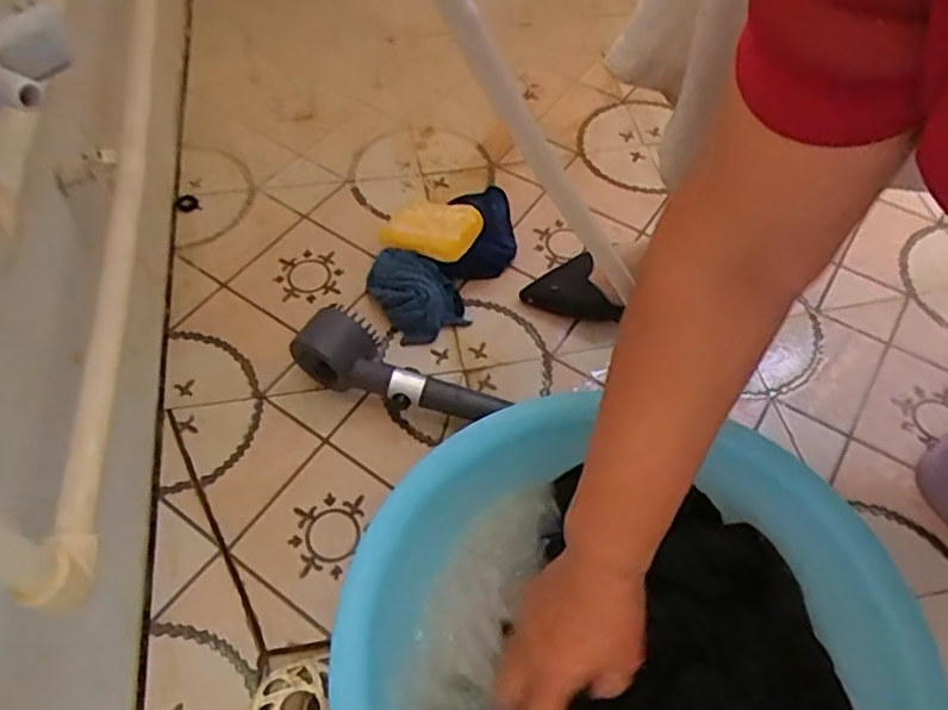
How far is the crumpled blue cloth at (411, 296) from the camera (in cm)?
72.9
